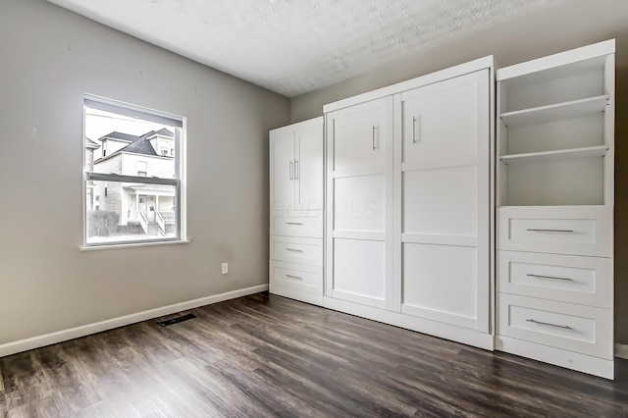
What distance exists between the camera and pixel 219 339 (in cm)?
246

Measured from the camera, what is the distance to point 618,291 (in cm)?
216

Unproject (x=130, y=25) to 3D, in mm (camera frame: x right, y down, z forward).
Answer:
(-1588, -1596, 2641)

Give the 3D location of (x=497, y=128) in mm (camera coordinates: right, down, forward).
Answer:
(1383, -608, 2287)

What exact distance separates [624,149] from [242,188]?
348cm

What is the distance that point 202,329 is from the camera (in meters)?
2.69

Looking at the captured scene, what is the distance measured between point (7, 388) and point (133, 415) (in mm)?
913

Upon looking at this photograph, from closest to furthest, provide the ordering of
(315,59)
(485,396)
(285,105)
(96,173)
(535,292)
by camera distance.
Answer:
(485,396) < (535,292) < (96,173) < (315,59) < (285,105)

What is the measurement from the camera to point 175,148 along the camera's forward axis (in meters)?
3.25

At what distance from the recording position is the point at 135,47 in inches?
112

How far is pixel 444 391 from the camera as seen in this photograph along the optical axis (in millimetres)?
1734

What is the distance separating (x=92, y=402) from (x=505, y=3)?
3.86 m

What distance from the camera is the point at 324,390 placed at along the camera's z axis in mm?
1768

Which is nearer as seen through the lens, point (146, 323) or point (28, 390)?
point (28, 390)

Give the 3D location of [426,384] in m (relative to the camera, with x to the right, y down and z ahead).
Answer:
(0.67, 1.04, 1.81)

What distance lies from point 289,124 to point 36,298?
3304 mm

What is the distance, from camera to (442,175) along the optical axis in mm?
2521

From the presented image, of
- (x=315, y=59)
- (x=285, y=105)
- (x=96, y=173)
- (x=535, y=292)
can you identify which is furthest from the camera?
(x=285, y=105)

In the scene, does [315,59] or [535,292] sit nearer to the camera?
[535,292]

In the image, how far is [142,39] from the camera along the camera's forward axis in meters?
2.88

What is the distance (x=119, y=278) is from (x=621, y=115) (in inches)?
166

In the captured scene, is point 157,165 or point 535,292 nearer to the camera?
point 535,292

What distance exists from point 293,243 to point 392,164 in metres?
1.53
